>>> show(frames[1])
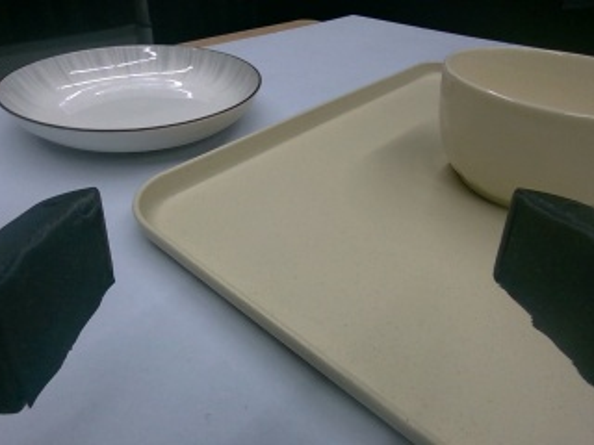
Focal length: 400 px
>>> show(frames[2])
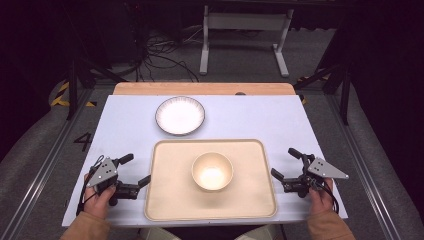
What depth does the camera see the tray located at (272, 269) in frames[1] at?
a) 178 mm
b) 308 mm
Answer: a
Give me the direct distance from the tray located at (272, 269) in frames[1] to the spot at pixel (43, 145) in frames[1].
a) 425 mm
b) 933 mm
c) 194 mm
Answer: c
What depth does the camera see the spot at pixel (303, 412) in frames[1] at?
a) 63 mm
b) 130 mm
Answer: b
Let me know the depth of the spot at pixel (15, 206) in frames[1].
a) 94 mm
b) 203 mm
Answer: b
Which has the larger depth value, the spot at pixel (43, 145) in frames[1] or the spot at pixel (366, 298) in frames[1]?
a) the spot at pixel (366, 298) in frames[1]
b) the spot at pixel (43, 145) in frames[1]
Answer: b
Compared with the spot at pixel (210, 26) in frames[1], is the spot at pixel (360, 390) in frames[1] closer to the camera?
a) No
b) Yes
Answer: b
